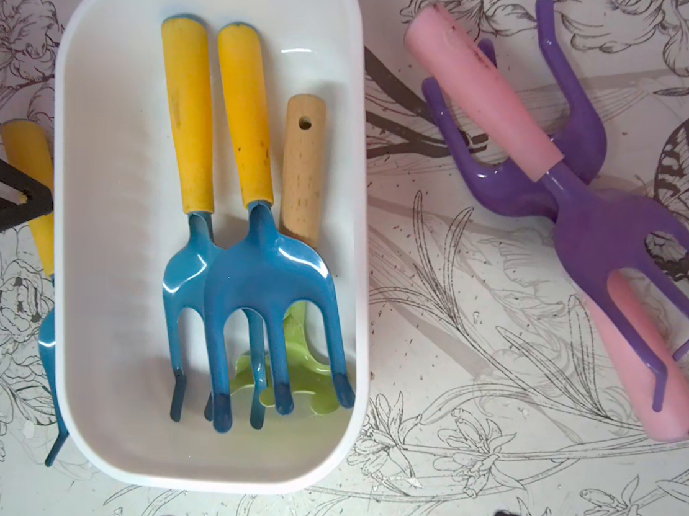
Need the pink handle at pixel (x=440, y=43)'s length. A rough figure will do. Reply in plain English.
Roughly 10 cm at its longest.

